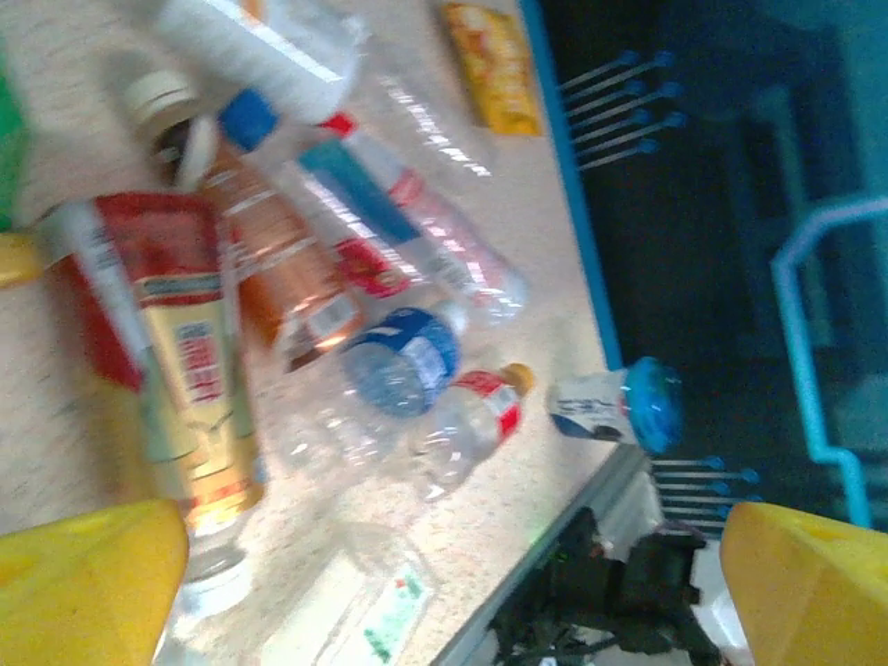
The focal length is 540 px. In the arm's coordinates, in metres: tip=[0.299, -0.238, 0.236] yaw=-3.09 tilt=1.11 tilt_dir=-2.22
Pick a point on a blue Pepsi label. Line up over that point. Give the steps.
Blue Pepsi label: pixel (414, 333)
Where the gripper would land: (41, 501)
Gap right in the image ~ 0.163 m
Gap up in the image ~ 0.101 m
Image right, in the arm's axes = (cos(yaw), sin(yaw)) = (cos(-3.09), sin(-3.09)) = (-0.999, -0.052)
Image up, in the arm's axes = (-sin(yaw), cos(yaw)) = (0.052, -0.999)
Move = gap right * image right + gap up * image up = 0.163 * (-0.999, -0.052) + 0.101 * (0.052, -0.999) = (-0.158, -0.109) m
Goal = tip + move = (0.299, -0.238) + (-0.158, -0.109) = (0.141, -0.347) m
Length of the move = sqrt((-0.158)**2 + (-0.109)**2) = 0.192 m
Lined up to begin with (within 0.02 m)? 0.192 >= 0.02, so no
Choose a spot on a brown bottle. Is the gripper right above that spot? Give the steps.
Brown bottle: pixel (303, 311)
Where the gripper would land: (41, 501)
Gap right in the image ~ 0.080 m
Gap up in the image ~ 0.093 m
Image right, in the arm's axes = (cos(yaw), sin(yaw)) = (cos(-3.09), sin(-3.09)) = (-0.999, -0.052)
Image up, in the arm's axes = (-sin(yaw), cos(yaw)) = (0.052, -0.999)
Move = gap right * image right + gap up * image up = 0.080 * (-0.999, -0.052) + 0.093 * (0.052, -0.999) = (-0.075, -0.097) m
Goal = tip + move = (0.299, -0.238) + (-0.075, -0.097) = (0.224, -0.335) m
Length of the move = sqrt((-0.075)**2 + (-0.097)**2) = 0.123 m
Lined up (within 0.02 m)? 0.123 >= 0.02, so no
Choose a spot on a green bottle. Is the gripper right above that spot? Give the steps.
Green bottle: pixel (10, 183)
Where the gripper would land: (41, 501)
Gap right in the image ~ -0.043 m
Gap up in the image ~ 0.114 m
Image right, in the arm's axes = (cos(yaw), sin(yaw)) = (cos(-3.09), sin(-3.09)) = (-0.999, -0.052)
Image up, in the arm's axes = (-sin(yaw), cos(yaw)) = (0.052, -0.999)
Move = gap right * image right + gap up * image up = -0.043 * (-0.999, -0.052) + 0.114 * (0.052, -0.999) = (0.049, -0.112) m
Goal = tip + move = (0.299, -0.238) + (0.049, -0.112) = (0.348, -0.350) m
Length of the move = sqrt(0.049**2 + (-0.112)**2) = 0.122 m
Lined up (within 0.02 m)? 0.122 >= 0.02, so no
